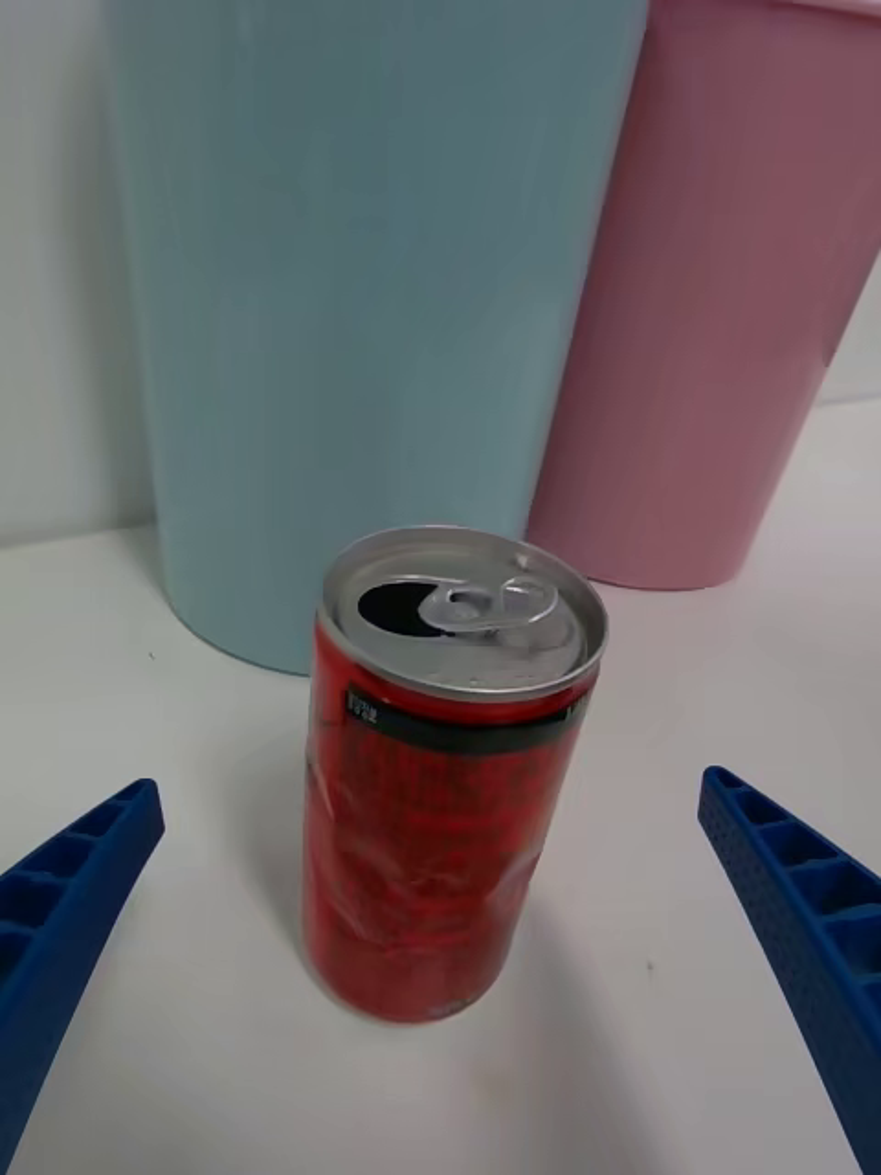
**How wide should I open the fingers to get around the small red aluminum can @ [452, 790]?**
Approximately 0.048 meters

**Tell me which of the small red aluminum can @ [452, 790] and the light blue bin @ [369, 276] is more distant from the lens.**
The light blue bin

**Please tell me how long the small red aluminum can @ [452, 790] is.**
Approximately 0.109 meters

